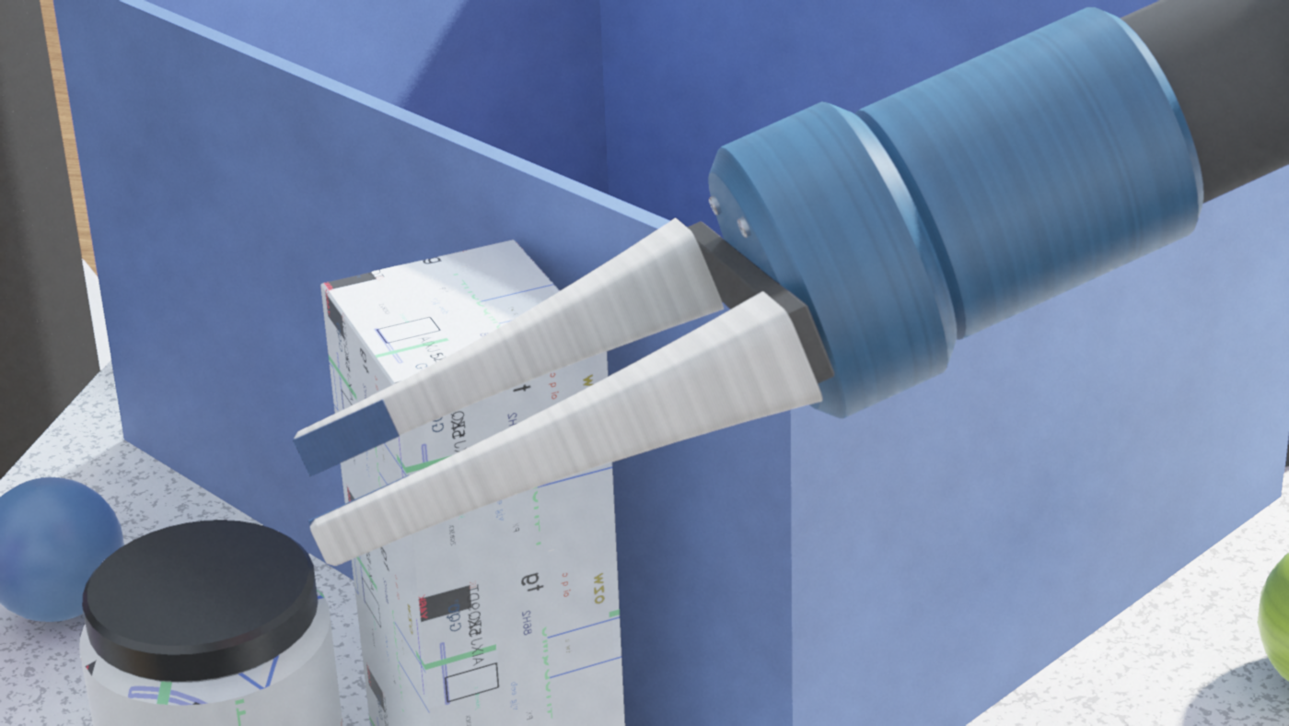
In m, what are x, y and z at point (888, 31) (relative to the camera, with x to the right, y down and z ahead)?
(0.106, -0.144, 1.093)

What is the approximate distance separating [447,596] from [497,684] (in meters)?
0.042

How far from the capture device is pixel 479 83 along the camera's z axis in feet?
3.889

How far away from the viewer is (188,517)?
3.464 ft

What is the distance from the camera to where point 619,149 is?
1257 mm

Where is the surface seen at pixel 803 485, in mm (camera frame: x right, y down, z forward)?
(50, 38, 792)

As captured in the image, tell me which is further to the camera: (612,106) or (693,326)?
(612,106)

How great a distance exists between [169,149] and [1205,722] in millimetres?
451

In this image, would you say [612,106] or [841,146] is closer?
[841,146]

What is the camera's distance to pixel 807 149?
2.003ft

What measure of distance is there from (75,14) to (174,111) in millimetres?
66

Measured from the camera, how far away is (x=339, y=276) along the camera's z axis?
3.059 feet

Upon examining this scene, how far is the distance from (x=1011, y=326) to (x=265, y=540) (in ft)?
0.872

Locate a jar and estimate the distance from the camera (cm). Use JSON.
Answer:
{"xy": [209, 631], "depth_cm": 82.2}

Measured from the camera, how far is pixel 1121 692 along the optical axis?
93.1cm

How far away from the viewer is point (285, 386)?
0.991 m

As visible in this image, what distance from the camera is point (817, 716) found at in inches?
33.20
